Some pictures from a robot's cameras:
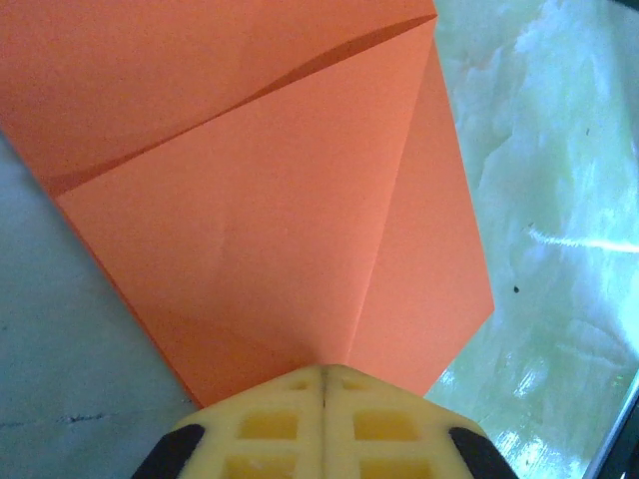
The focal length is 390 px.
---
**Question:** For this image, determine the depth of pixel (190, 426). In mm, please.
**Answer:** 64 millimetres

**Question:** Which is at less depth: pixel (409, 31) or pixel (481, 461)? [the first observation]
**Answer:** Pixel (481, 461)

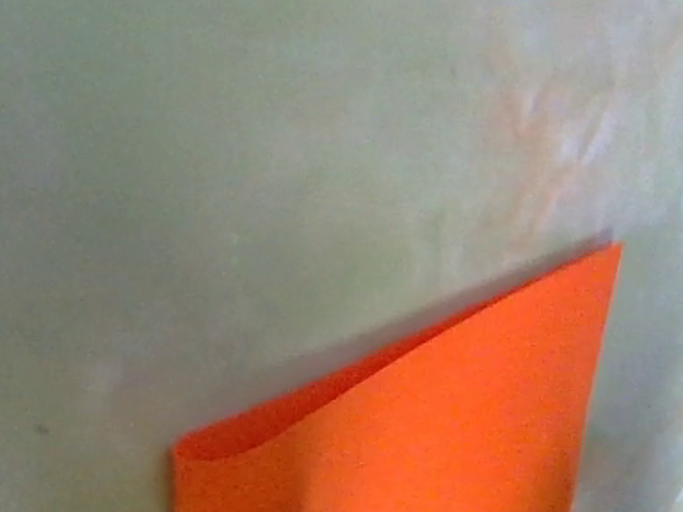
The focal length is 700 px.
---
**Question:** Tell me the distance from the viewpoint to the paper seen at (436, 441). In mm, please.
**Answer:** 108 millimetres

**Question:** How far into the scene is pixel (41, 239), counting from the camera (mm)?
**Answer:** 57 millimetres

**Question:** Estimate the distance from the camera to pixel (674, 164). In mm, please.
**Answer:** 147 millimetres

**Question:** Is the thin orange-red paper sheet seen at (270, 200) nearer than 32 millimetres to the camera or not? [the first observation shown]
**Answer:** No

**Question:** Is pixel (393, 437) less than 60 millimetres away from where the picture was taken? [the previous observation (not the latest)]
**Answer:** No

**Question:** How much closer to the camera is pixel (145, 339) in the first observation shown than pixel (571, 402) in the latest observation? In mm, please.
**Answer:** 71 millimetres

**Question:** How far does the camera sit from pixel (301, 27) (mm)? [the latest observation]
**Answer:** 72 millimetres

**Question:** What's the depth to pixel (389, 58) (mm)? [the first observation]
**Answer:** 94 millimetres

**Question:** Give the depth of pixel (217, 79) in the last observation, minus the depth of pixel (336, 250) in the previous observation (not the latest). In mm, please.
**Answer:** -26 millimetres

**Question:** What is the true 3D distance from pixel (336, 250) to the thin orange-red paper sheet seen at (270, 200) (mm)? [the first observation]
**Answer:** 22 millimetres

